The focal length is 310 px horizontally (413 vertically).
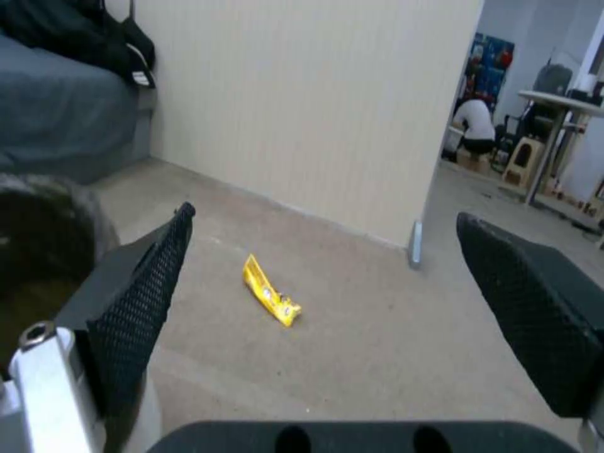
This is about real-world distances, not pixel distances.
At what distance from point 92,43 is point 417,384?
4.234 feet

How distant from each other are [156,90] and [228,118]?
321mm

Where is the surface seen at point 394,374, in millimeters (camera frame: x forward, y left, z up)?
(722, -208, -255)

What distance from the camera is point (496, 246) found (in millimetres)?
102

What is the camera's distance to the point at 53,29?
1.03m

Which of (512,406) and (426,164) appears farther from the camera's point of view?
(426,164)

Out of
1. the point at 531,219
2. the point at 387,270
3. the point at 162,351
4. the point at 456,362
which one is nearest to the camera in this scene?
the point at 162,351

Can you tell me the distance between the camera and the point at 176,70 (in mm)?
1290

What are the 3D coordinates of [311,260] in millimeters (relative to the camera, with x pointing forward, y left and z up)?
(1048, -22, -80)

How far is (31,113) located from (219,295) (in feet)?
1.97

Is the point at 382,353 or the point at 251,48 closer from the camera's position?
the point at 382,353

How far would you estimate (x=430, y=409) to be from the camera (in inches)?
26.20

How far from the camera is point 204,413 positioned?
53.5cm

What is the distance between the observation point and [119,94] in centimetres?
108.4

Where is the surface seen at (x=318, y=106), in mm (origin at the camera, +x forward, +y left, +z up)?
(1237, -56, 363)

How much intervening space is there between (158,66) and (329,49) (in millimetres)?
720

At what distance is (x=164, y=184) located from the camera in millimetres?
1222

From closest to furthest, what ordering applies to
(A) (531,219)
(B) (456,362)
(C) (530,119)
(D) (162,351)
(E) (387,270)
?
(D) (162,351) < (B) (456,362) < (E) (387,270) < (A) (531,219) < (C) (530,119)

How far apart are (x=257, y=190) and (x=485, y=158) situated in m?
4.48

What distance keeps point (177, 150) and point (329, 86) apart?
2.303 feet

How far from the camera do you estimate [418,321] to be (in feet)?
3.02

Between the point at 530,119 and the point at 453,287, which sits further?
the point at 530,119

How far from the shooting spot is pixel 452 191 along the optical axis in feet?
8.15
